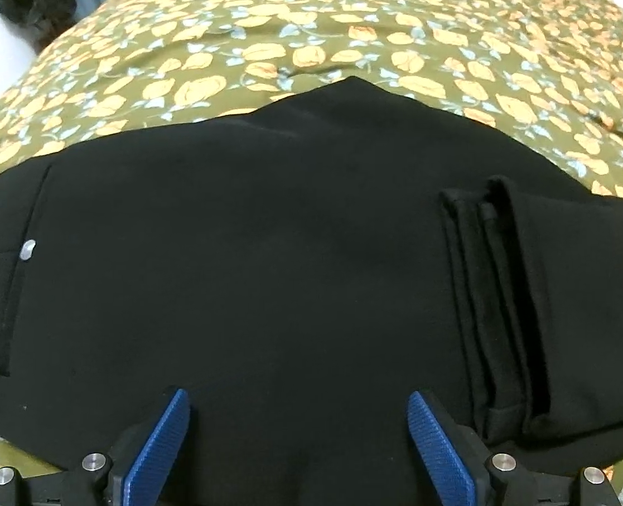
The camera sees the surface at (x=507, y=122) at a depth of 10.4 inches.
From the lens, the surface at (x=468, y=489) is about 2.4 inches away.
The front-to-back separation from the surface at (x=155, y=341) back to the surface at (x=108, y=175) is 1.0 inches.
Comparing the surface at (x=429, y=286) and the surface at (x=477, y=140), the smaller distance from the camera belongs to the surface at (x=429, y=286).
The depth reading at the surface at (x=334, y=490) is 4.3 inches.
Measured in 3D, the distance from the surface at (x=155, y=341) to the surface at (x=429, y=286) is 4.9 inches.
